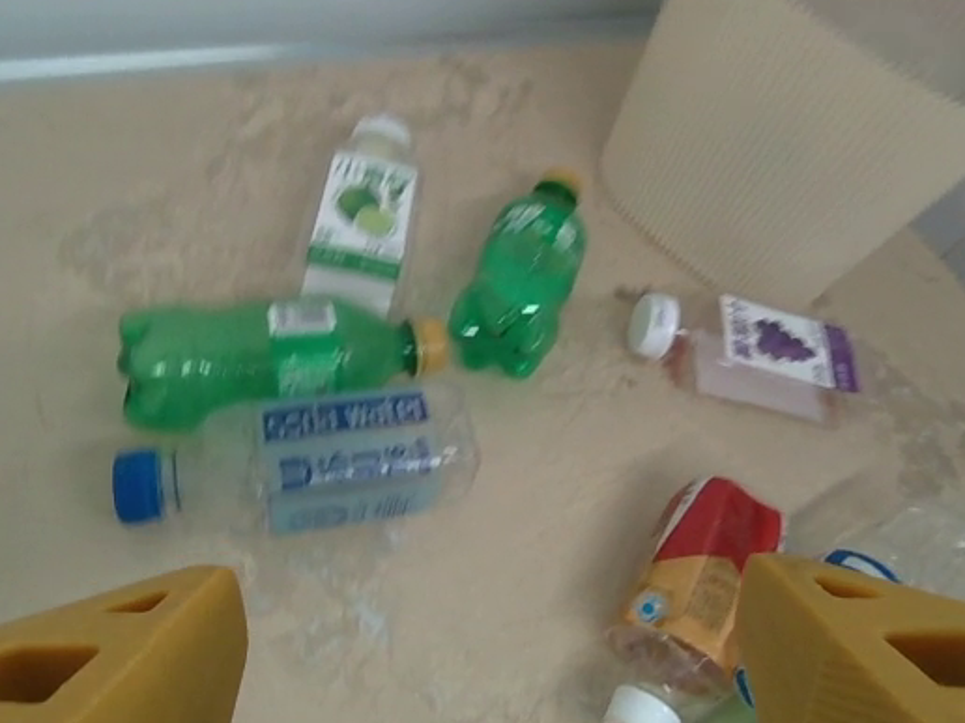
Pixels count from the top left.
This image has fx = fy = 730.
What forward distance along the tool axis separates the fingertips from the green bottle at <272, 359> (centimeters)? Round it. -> 23
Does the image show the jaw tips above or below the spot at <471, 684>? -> above
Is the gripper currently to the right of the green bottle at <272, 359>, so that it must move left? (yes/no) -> yes
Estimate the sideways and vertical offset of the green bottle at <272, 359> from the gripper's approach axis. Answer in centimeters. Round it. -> 10 left and 9 down
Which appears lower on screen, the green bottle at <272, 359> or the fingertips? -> the fingertips
